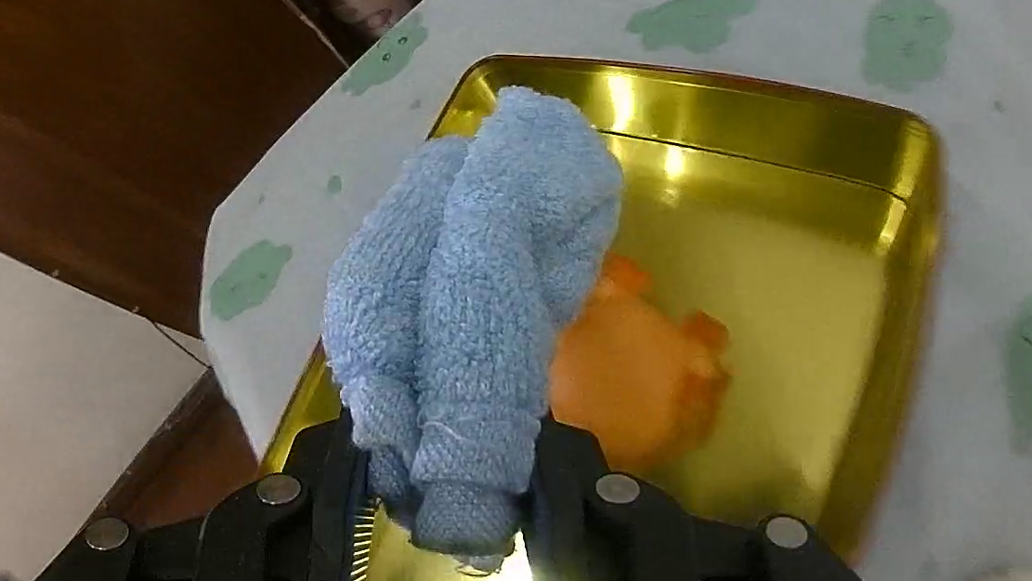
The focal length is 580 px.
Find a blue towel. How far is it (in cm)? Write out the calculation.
Position in the image: (529, 225)
Endpoints: (421, 300), (555, 343)
Span in pixels = sqrt((555 - 421)**2 + (343 - 300)**2) = 141 px
Real span ~ 2.4 cm
Depth = focal length * real span / span in pixels = 580 * 2.4 / 141 = 9.9 cm
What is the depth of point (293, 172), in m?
0.34
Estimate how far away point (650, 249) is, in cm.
19.2
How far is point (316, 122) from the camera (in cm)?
35.8
